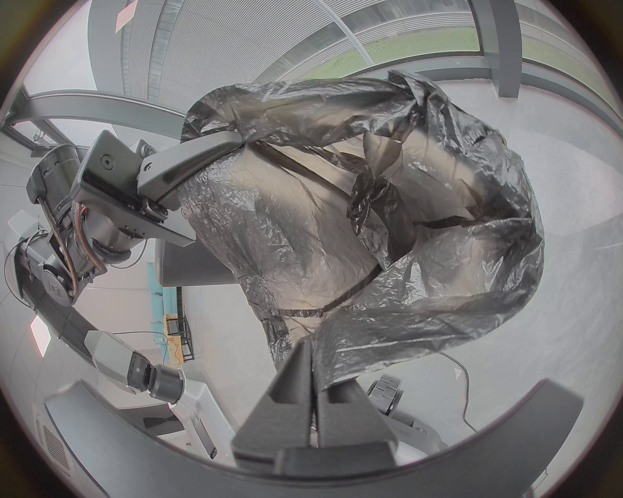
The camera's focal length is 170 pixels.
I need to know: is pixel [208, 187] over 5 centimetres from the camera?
yes
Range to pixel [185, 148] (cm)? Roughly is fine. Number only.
8
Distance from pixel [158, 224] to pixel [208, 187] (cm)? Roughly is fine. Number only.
5
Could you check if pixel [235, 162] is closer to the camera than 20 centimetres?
yes
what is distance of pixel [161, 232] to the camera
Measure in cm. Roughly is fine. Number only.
11
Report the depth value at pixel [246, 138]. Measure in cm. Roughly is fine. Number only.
9
